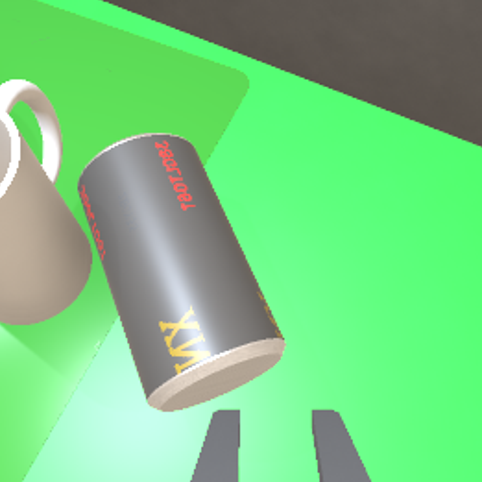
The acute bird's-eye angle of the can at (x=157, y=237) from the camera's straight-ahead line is 21 degrees.
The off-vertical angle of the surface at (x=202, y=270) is 74 degrees.
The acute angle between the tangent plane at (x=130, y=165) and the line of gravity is 85 degrees.
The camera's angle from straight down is 24 degrees.
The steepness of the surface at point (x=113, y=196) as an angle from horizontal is 29 degrees.
